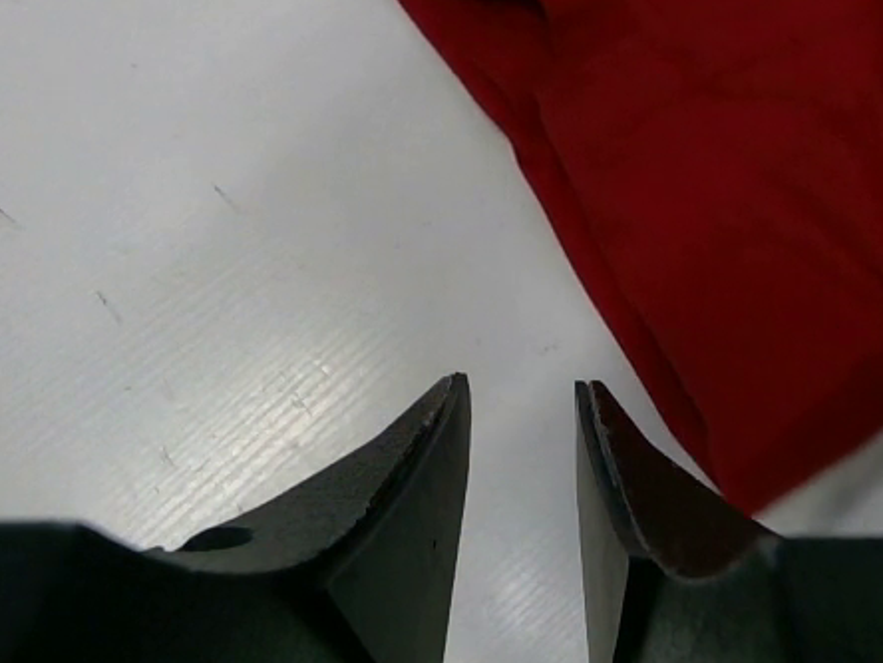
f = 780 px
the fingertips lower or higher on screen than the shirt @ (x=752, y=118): lower
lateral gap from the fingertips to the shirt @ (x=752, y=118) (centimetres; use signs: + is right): 9
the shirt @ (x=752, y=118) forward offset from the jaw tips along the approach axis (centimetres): 21
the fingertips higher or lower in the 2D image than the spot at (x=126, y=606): higher
